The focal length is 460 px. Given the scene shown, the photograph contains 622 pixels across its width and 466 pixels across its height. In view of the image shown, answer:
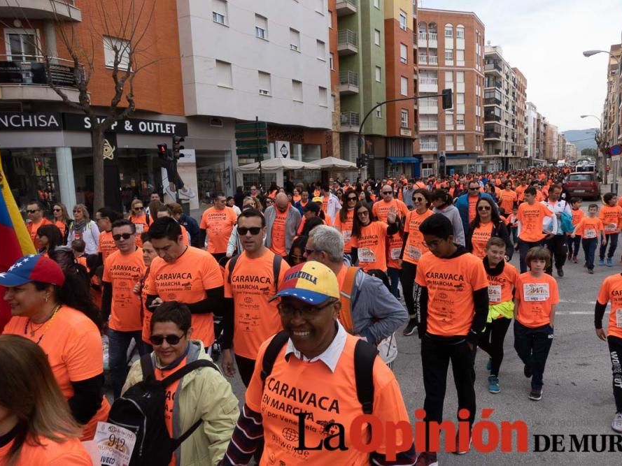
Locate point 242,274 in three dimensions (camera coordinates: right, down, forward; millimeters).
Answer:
(-549, 331, 3711)

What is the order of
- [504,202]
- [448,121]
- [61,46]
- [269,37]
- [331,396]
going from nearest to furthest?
[331,396]
[504,202]
[61,46]
[269,37]
[448,121]

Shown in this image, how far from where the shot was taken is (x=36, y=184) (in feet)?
58.3

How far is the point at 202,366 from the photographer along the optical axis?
2.53 m

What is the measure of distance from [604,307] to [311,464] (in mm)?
3677

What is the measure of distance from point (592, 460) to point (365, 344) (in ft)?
9.57

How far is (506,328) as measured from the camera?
4786 mm

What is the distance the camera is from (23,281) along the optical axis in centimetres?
251

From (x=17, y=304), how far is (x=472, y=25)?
71.8 m

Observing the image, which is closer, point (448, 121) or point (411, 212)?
point (411, 212)

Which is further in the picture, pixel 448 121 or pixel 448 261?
pixel 448 121

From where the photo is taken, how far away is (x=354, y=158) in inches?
1466

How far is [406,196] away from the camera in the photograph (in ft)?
61.9

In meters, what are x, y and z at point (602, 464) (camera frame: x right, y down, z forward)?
(2.23, 1.77, 3.50)

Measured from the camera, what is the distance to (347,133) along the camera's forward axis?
119ft

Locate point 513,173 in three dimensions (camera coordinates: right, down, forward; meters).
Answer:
(16.07, -4.71, 36.29)

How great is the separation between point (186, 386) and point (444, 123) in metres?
66.3

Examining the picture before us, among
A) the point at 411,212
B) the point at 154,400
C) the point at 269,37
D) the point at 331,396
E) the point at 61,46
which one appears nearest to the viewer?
the point at 331,396

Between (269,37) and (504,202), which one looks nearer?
(504,202)

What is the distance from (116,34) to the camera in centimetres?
1871

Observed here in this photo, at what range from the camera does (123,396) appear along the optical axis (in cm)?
241

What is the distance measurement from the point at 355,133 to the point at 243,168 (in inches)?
613

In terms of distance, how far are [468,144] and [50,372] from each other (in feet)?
227
